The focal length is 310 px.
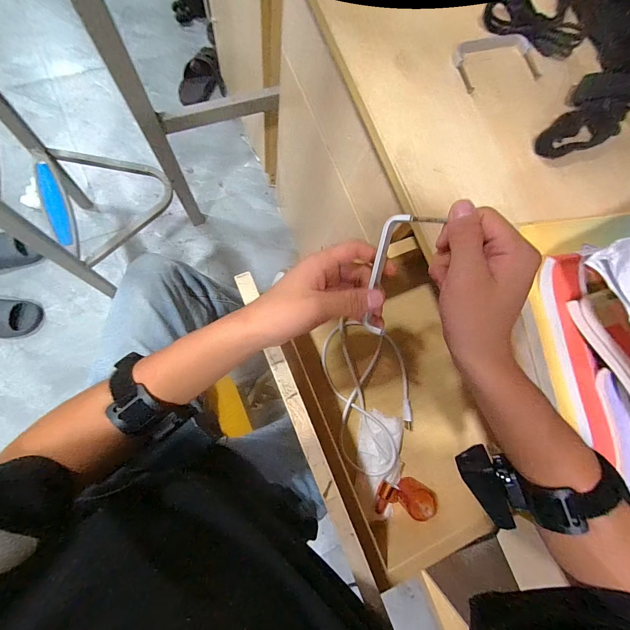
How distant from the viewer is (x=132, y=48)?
3.427 feet

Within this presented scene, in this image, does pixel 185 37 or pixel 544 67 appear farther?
pixel 185 37

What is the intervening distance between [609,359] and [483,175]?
0.217 metres

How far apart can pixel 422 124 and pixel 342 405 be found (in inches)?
13.83

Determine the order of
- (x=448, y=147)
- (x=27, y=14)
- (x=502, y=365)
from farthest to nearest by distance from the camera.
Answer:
1. (x=27, y=14)
2. (x=448, y=147)
3. (x=502, y=365)

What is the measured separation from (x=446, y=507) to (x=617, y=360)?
0.264 m

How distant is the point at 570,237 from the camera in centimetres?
30.9

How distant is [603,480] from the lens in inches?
8.91

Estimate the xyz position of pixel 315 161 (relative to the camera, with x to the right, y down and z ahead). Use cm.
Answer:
(0.0, -28.9, 58.3)

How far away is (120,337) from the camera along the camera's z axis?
502 mm

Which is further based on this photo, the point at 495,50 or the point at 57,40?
the point at 57,40

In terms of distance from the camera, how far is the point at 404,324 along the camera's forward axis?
0.449 meters

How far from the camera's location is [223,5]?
2.413 ft

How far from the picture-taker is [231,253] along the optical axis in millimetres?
1012

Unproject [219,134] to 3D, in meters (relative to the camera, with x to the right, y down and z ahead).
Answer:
(-0.340, -0.638, 1.096)

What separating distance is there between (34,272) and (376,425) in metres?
1.117

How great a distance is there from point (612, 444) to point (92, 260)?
96.5 cm

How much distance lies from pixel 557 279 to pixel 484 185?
0.126 m

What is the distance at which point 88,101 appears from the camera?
1.046 meters

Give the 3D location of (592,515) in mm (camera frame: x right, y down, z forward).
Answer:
(203, 147, 227)

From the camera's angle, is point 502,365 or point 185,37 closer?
point 502,365

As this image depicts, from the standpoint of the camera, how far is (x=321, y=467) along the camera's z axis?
0.983 feet

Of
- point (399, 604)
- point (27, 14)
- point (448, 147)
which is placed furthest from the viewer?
point (27, 14)
